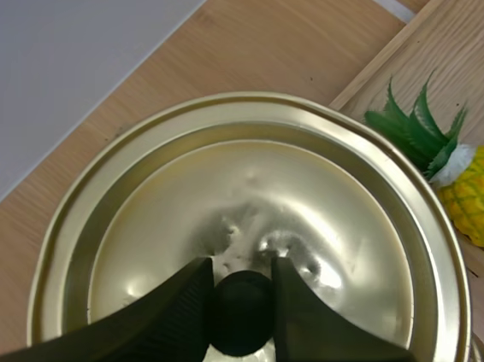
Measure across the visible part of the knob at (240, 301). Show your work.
Physical size ~ 2.9 cm
Opposite edges: (240, 271), (240, 356)
Apparent size = 356 - 271 = 85 px
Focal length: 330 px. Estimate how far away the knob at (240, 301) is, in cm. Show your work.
Depth = focal length * physical size / apparent size = 330 * 2.9 / 85 = 11.3 cm
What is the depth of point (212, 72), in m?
0.27
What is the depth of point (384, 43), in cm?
27.0
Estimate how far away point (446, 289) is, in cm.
12.8
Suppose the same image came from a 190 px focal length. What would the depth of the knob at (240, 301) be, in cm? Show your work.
Depth = focal length * physical size / apparent size = 190 * 2.9 / 85 = 6.5 cm
